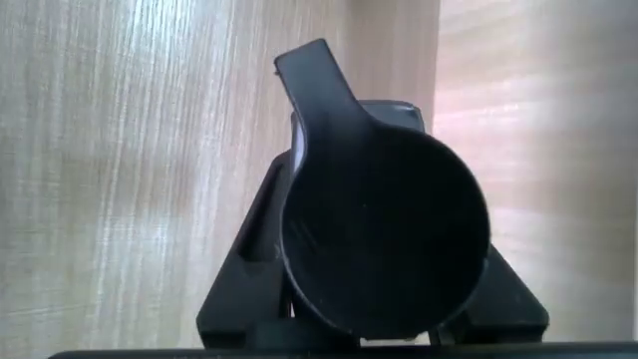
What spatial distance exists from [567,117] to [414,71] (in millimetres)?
192

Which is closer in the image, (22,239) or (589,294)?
(22,239)

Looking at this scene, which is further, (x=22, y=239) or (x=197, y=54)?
(x=197, y=54)

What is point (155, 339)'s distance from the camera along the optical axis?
0.774 ft

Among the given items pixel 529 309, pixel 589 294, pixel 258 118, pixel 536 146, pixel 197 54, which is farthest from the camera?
pixel 536 146

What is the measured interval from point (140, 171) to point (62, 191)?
0.045 metres

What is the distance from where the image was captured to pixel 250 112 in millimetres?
282

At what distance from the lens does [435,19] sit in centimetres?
49.3

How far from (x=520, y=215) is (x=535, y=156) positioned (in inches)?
3.00

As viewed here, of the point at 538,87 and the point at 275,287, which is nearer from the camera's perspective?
the point at 275,287

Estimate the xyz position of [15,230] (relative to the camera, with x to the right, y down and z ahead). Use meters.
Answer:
(-0.172, 0.029, 0.182)

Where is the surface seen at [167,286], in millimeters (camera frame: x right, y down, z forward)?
(-112, 80, 241)

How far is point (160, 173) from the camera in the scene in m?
0.234

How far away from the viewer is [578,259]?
14.30 inches

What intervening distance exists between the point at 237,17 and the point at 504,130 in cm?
35.6

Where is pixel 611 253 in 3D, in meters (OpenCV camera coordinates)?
(0.311, 0.080, 0.345)

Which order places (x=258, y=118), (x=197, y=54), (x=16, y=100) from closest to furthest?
(x=16, y=100), (x=197, y=54), (x=258, y=118)

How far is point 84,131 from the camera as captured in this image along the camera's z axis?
7.98 inches

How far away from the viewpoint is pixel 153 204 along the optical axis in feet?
0.760

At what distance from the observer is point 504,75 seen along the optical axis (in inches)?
17.04

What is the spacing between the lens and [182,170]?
9.64 inches

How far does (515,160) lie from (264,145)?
0.324 m

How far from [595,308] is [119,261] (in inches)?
17.96
